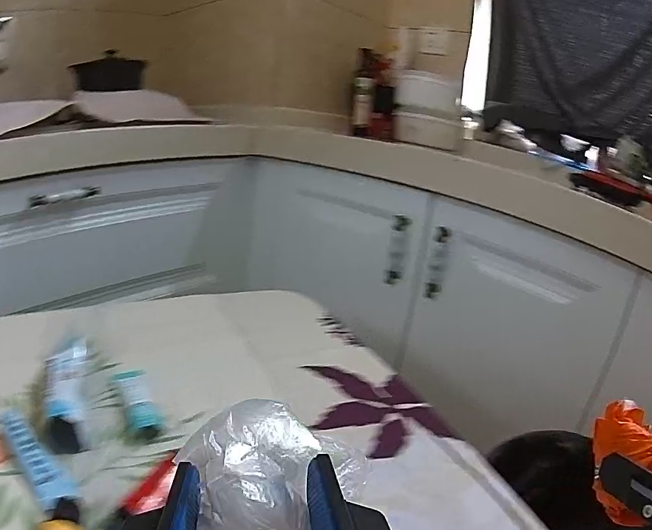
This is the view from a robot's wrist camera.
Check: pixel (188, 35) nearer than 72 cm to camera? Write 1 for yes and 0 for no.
0
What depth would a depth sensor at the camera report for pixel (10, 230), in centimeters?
56.9 cm.
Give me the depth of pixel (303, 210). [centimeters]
87.6 cm.
